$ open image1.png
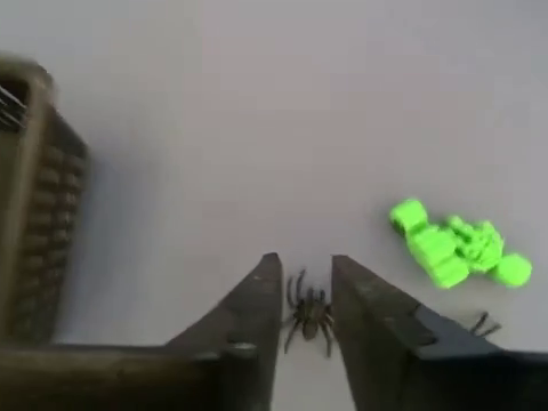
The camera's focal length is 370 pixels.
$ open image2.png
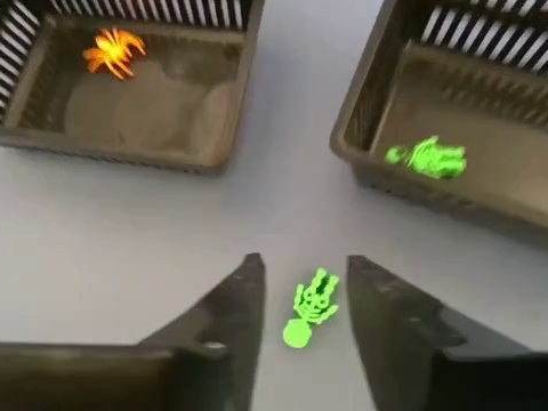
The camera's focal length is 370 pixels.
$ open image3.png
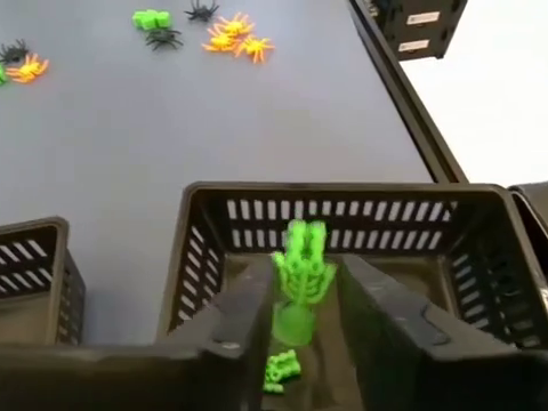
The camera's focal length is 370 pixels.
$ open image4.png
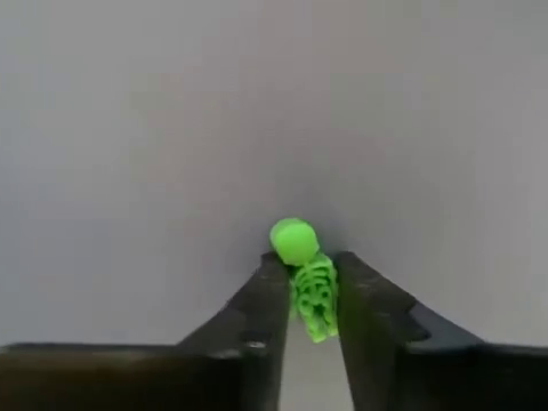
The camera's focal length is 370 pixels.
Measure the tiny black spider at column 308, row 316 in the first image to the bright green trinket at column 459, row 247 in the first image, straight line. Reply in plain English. The real-world distance between the tiny black spider at column 308, row 316 in the first image and the bright green trinket at column 459, row 247 in the first image is approximately 6.3cm.
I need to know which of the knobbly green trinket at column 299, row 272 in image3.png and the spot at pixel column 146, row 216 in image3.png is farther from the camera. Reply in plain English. Ranking the knobbly green trinket at column 299, row 272 in image3.png and the spot at pixel column 146, row 216 in image3.png by depth, the farther comes out as the spot at pixel column 146, row 216 in image3.png.
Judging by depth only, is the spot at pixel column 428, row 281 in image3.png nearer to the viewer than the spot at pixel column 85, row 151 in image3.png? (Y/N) Y
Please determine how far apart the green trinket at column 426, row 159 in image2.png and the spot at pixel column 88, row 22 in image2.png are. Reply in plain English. A straight line from the green trinket at column 426, row 159 in image2.png to the spot at pixel column 88, row 22 in image2.png would be 20.1cm long.
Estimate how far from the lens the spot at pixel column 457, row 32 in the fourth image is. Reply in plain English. The z-distance from the camera to the spot at pixel column 457, row 32 in the fourth image is 9.7cm.
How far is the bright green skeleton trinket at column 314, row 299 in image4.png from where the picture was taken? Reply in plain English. The distance between the camera and the bright green skeleton trinket at column 314, row 299 in image4.png comes out to 9.4cm.
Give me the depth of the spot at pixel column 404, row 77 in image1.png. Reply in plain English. Seen from the camera, the spot at pixel column 404, row 77 in image1.png lies at a depth of 15.0cm.
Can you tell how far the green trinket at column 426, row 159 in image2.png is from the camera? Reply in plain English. The picture puts the green trinket at column 426, row 159 in image2.png at a depth of 16.9cm.
